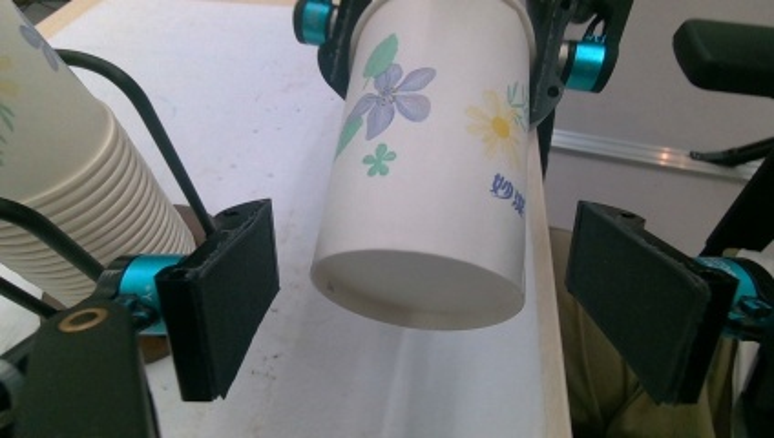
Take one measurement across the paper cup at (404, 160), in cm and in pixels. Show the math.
Real size: about 4.9 cm
Edges: (337, 157), (525, 167)
Size in the image = sqrt((525 - 337)^2 + (167 - 157)^2) = 188 px
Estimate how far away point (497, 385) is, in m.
0.209
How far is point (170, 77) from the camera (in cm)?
38.2
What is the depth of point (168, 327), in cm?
7.1
